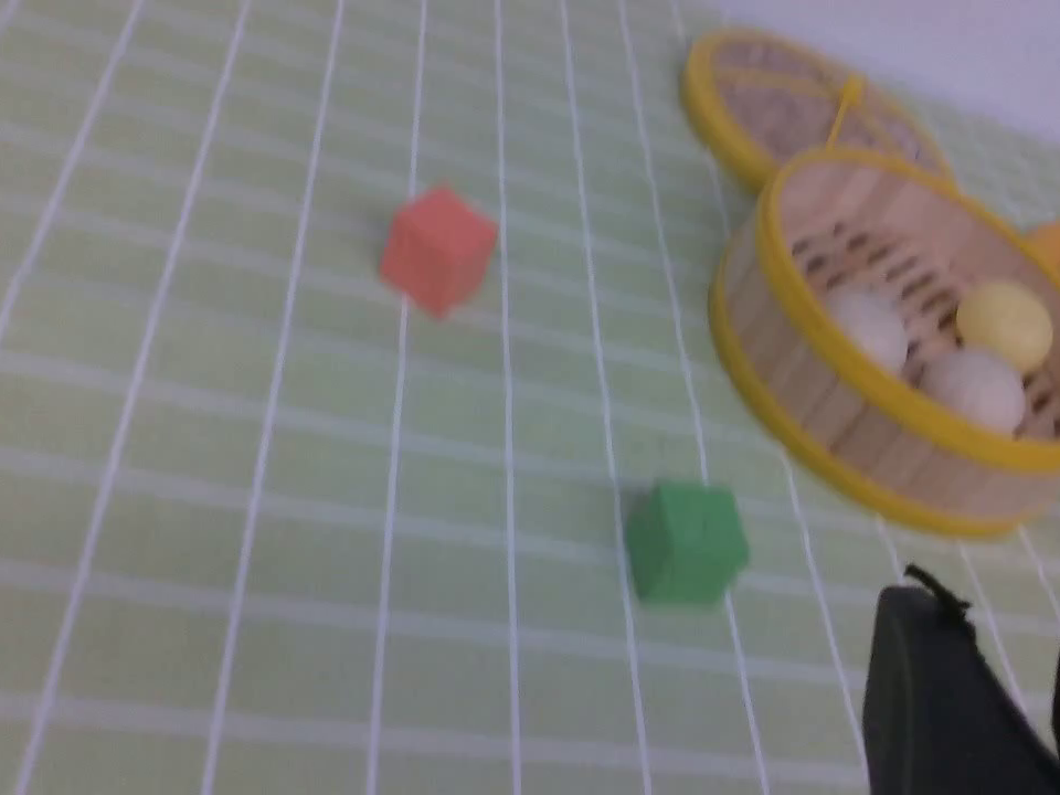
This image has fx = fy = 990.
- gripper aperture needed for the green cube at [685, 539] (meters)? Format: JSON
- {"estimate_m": 0.051}
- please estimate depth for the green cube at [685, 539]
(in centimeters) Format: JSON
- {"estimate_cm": 39.6}
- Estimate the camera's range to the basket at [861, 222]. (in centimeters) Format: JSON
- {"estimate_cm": 62.0}
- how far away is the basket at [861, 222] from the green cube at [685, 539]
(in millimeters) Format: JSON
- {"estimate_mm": 306}
